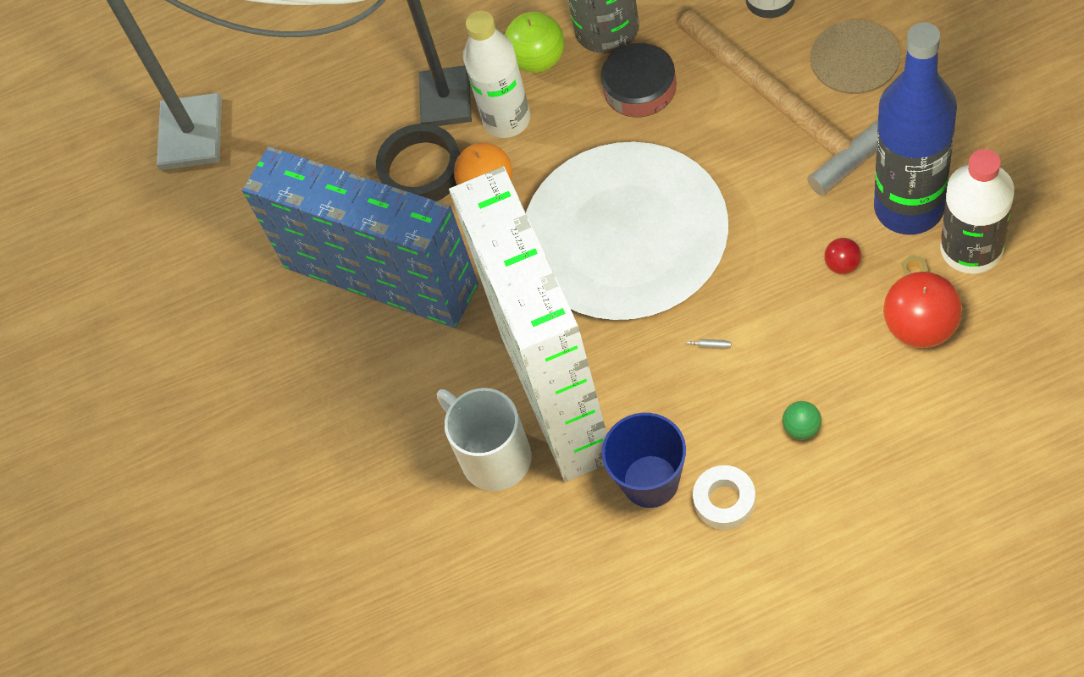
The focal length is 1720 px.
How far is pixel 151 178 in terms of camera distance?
6.688ft

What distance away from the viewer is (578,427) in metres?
1.688

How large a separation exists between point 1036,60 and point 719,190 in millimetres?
394

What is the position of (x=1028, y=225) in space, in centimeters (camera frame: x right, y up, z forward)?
(52.0, 12.1, 184.4)

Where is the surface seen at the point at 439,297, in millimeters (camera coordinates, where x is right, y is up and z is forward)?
(-109, 44, 1828)

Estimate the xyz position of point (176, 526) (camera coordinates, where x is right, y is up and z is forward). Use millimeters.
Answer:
(-387, -199, 1823)

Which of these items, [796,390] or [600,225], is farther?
[600,225]

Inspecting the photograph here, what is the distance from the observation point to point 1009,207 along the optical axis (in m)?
1.739

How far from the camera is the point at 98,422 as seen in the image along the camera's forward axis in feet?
6.219

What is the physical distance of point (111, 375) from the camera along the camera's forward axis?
1.921m

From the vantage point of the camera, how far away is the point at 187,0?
2158mm

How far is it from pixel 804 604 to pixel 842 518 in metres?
0.098

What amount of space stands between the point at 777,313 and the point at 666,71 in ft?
1.058

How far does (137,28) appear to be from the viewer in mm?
1877

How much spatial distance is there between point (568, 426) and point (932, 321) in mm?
387

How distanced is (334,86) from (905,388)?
0.771m

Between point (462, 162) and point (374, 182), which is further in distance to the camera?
point (462, 162)

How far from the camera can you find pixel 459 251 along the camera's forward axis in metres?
1.824

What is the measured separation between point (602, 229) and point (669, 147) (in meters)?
0.130

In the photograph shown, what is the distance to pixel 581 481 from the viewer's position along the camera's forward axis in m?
1.781

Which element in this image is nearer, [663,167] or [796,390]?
[796,390]
